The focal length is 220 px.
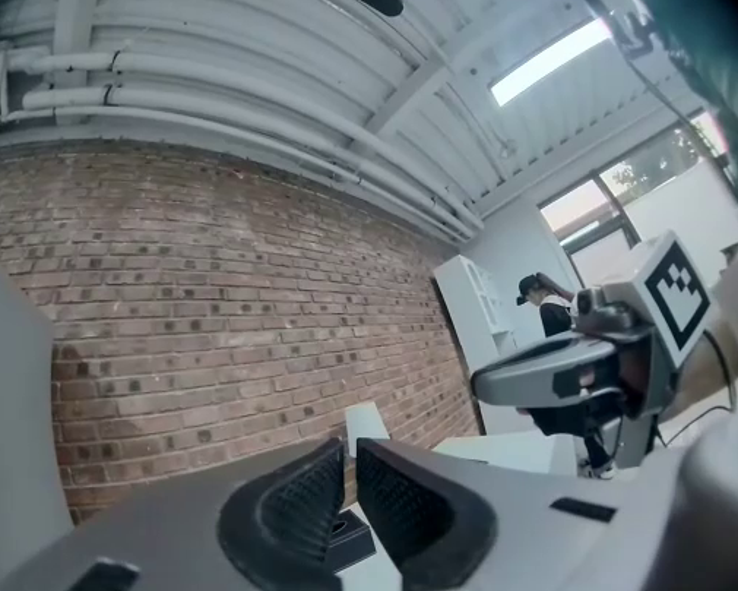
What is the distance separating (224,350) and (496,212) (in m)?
3.056

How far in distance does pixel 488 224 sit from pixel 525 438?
2493mm

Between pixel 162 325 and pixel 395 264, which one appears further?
pixel 395 264

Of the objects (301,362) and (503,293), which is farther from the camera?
(503,293)

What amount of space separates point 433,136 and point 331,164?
3.325ft

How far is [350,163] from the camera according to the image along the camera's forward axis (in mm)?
1333

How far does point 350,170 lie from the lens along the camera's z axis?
144.6 cm

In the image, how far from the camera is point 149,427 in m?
0.358

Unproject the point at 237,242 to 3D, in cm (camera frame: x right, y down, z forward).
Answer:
(-53.7, -23.6, 81.9)

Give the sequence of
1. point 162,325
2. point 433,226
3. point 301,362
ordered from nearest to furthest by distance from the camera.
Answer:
point 162,325 < point 301,362 < point 433,226

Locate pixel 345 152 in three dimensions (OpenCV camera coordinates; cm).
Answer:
(-12.6, -88.1, 125.7)

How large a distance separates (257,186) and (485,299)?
1.751 m

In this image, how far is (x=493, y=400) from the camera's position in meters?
0.142

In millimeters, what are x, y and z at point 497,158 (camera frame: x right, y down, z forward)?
(1349, -1449, 2026)

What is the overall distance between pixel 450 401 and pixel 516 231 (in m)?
2.139

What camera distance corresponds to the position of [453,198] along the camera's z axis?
76.08 inches

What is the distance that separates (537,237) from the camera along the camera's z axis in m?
2.195

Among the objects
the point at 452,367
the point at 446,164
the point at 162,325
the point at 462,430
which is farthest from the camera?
the point at 446,164

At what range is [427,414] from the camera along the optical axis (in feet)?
3.618

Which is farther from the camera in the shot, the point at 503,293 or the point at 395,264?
the point at 503,293

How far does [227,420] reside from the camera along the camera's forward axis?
513 millimetres

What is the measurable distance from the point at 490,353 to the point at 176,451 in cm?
174.8

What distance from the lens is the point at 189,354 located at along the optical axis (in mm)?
526
